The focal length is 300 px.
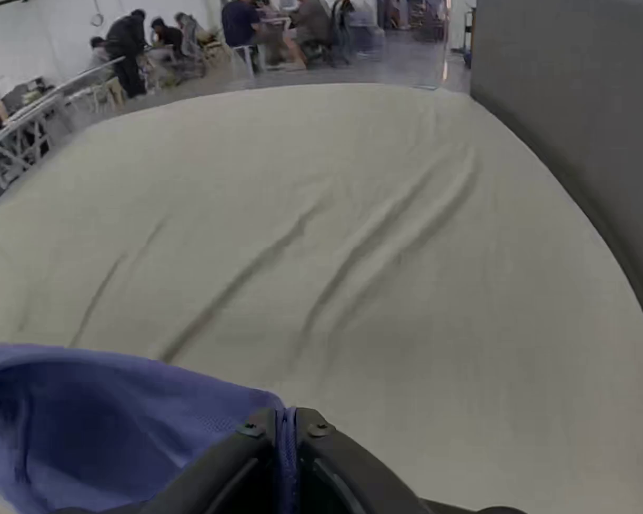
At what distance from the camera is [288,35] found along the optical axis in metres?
3.215

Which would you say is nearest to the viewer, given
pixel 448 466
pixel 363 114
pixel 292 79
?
pixel 448 466

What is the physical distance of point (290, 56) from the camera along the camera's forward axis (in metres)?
3.483

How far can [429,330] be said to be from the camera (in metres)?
0.335

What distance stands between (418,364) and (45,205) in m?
0.995

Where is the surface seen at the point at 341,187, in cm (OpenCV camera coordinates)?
(3.7, -12.7, 54.0)

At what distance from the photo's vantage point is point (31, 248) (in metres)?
0.476

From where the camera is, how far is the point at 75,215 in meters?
0.546

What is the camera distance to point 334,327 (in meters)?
0.339

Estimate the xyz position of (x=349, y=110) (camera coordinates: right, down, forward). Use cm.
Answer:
(9.4, -45.0, 85.4)

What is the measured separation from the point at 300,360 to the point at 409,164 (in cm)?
47.2

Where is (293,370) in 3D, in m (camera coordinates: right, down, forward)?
(-0.028, 0.121, 0.303)

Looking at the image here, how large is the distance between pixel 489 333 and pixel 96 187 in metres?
0.906

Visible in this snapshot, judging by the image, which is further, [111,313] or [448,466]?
[111,313]

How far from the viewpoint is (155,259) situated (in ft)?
1.402

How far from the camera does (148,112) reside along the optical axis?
110.8 cm

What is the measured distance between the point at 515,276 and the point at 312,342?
1.028ft

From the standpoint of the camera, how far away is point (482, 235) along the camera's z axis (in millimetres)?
446

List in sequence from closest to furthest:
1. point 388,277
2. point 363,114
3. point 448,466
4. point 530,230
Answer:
1. point 448,466
2. point 388,277
3. point 530,230
4. point 363,114

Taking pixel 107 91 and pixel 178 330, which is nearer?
pixel 178 330

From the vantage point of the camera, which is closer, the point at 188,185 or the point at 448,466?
the point at 448,466

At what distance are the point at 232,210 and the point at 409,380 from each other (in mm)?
389

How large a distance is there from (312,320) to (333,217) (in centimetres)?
19.5
